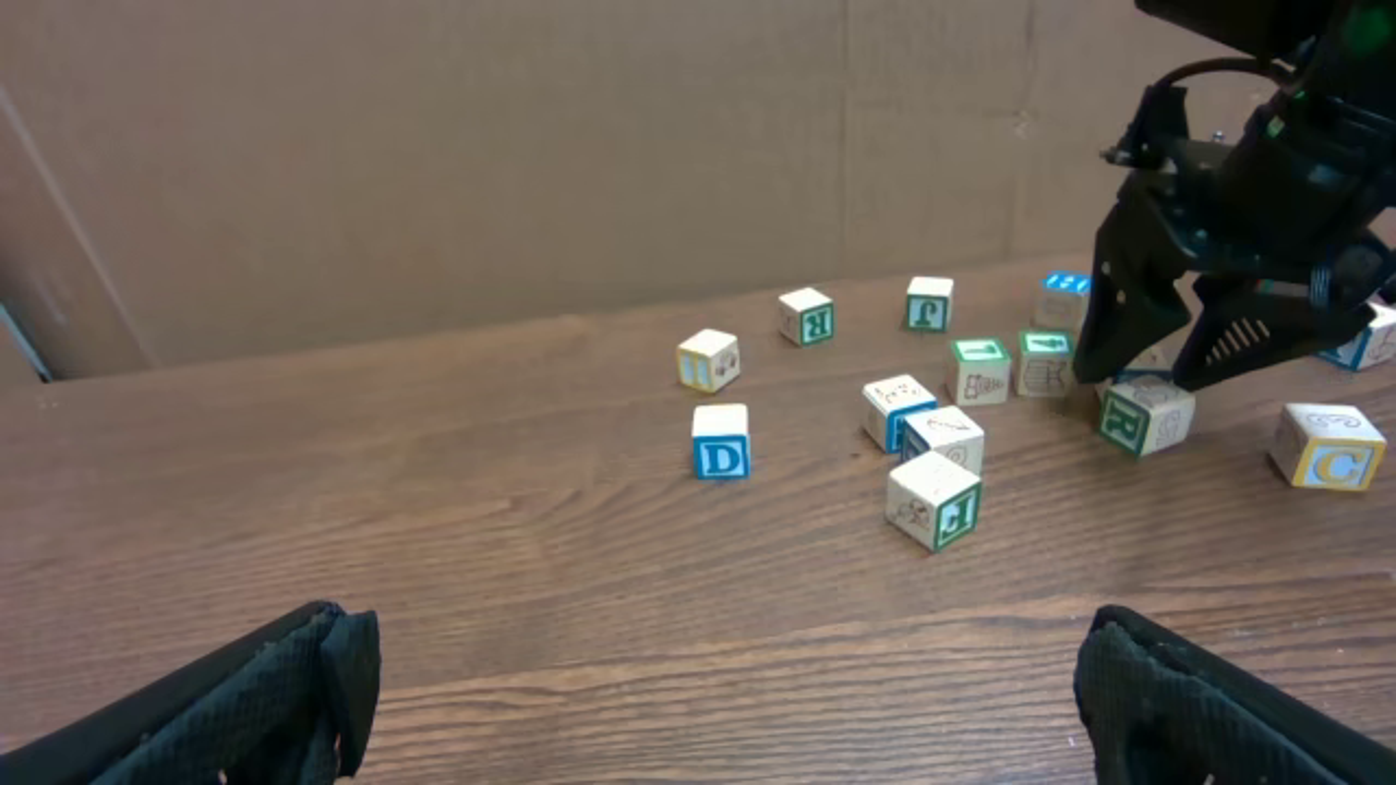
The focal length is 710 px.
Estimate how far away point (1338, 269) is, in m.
0.284
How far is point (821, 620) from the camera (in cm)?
30.1
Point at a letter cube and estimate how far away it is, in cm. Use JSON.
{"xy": [1331, 445], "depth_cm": 32.6}
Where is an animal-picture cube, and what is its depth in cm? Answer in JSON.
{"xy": [720, 421], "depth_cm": 38.6}
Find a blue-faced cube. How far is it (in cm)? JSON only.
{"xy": [895, 395], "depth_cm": 39.5}
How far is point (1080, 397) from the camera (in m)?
0.420
